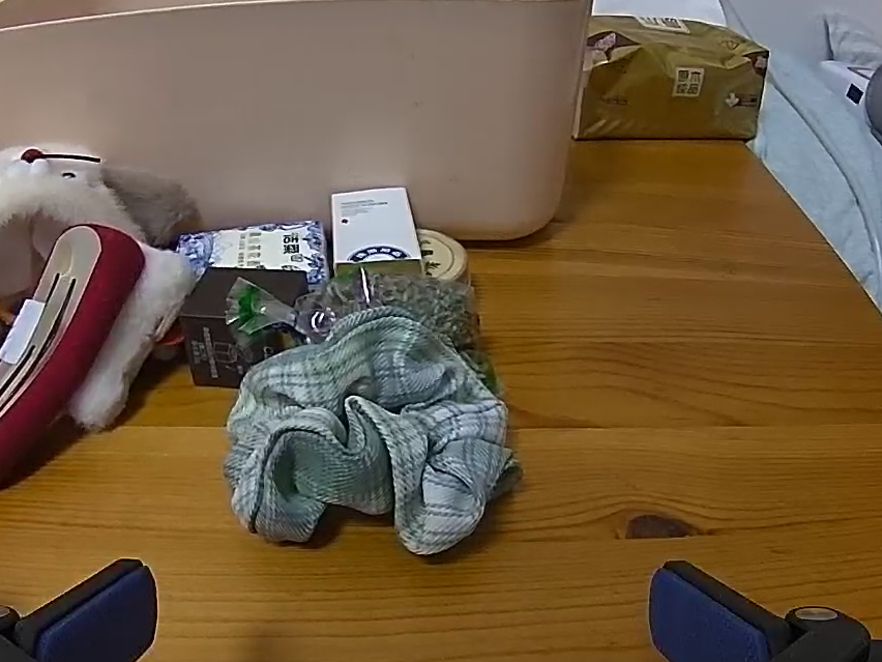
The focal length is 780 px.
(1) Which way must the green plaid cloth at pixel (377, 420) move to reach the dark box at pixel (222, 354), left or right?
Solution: Left.
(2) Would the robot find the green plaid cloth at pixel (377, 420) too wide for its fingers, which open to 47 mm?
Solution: Yep.
